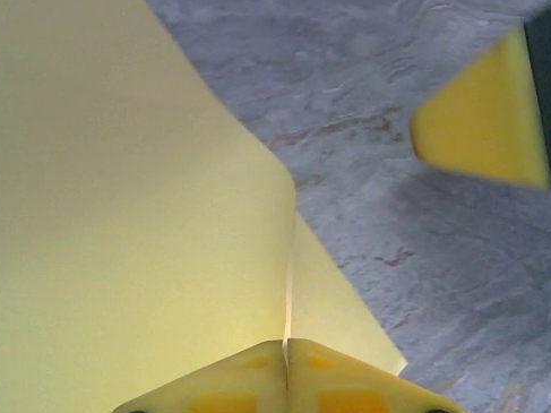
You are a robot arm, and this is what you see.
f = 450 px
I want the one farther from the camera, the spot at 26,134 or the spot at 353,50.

The spot at 353,50.

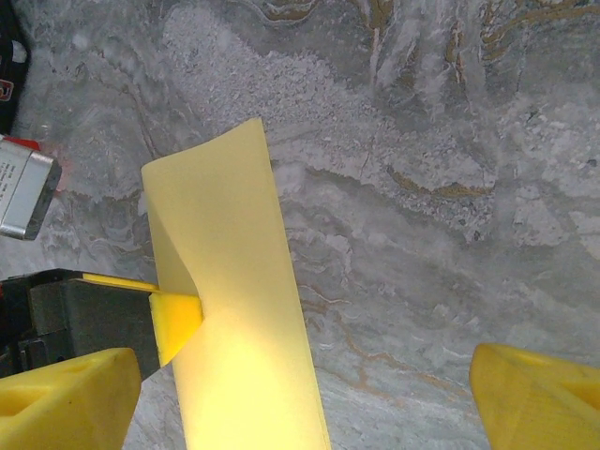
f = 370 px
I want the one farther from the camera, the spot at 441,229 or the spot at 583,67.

The spot at 441,229.

